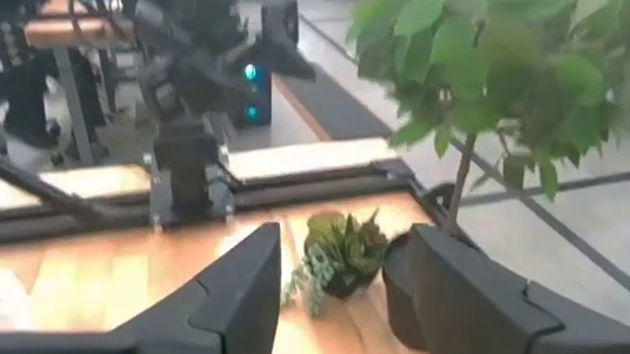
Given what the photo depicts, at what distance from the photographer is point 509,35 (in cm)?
25.3

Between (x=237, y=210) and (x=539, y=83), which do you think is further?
(x=237, y=210)

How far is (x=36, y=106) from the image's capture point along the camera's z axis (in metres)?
1.991

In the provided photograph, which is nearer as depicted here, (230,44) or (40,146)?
(230,44)

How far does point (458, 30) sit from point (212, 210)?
48.2 cm

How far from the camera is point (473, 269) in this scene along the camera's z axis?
0.077 meters

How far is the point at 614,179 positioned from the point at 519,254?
3.441 ft

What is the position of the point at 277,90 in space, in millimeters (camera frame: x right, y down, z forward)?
(-268, -619, 3171)

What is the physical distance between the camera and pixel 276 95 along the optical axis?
3.095 metres

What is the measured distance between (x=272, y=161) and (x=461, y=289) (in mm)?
738

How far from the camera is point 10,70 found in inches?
62.80

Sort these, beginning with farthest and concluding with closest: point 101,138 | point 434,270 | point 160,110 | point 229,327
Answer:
point 101,138
point 160,110
point 434,270
point 229,327

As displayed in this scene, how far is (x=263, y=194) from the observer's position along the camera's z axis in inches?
27.95

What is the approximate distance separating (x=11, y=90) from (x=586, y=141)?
77.11 inches

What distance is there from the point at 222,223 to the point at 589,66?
1.750 feet

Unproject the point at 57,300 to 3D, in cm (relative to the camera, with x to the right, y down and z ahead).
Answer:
(-31.6, 15.2, 53.1)

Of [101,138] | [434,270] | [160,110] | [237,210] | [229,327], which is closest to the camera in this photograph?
[229,327]

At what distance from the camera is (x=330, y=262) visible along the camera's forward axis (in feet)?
1.702

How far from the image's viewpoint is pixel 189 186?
639 millimetres

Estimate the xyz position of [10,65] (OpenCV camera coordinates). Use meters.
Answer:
(-1.115, -0.409, 1.578)

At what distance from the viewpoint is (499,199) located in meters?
2.345

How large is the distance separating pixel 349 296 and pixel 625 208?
2.328 metres

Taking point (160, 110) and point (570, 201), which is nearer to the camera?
point (160, 110)
